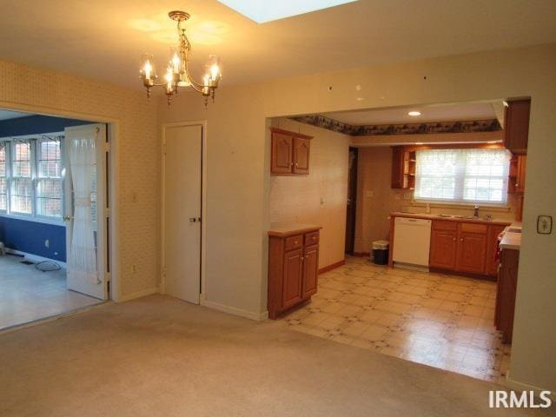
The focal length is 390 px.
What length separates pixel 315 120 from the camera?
18.5ft

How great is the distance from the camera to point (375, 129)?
668cm

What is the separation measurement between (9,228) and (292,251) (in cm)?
557

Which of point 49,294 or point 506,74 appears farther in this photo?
point 49,294

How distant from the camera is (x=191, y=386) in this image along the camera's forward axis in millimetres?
2736

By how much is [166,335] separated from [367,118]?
13.9 feet

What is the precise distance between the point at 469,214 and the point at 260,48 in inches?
198

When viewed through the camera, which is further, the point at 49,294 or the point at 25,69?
the point at 49,294

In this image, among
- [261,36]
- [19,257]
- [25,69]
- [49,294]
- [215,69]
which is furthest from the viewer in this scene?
[19,257]

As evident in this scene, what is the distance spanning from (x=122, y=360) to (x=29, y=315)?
1.55 metres

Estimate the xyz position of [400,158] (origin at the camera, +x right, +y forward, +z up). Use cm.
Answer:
(213, 683, 87)

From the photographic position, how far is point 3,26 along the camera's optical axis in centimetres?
257

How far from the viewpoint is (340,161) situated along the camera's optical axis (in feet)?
21.3

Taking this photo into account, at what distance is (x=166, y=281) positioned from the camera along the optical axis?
4.83 meters

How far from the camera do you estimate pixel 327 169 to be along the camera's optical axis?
6.07 meters

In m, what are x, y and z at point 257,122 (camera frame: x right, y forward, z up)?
(-0.21, 3.97, 0.86)

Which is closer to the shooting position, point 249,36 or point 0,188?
point 249,36

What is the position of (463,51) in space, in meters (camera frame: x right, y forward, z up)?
(1.34, 2.84, 1.13)

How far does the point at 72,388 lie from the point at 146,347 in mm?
733

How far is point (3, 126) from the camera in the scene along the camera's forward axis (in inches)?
269

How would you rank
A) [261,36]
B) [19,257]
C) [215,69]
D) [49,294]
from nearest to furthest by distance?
[215,69], [261,36], [49,294], [19,257]

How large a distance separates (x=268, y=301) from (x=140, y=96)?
2770mm

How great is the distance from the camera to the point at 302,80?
366 cm
